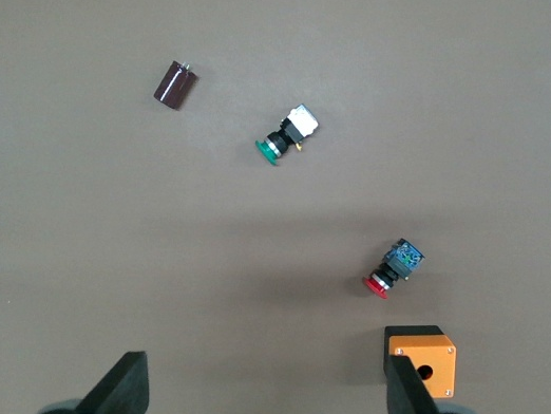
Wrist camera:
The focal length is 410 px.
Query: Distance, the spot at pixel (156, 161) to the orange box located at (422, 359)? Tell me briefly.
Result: It's about 16.7 in.
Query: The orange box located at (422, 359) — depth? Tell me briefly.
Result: It's about 19.6 in away.
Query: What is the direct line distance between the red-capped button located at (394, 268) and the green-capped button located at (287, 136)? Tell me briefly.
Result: About 8.5 in apart.
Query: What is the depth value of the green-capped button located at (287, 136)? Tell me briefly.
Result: Around 19.9 in.
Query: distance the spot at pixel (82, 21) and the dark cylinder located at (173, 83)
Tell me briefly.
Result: About 5.7 in apart.
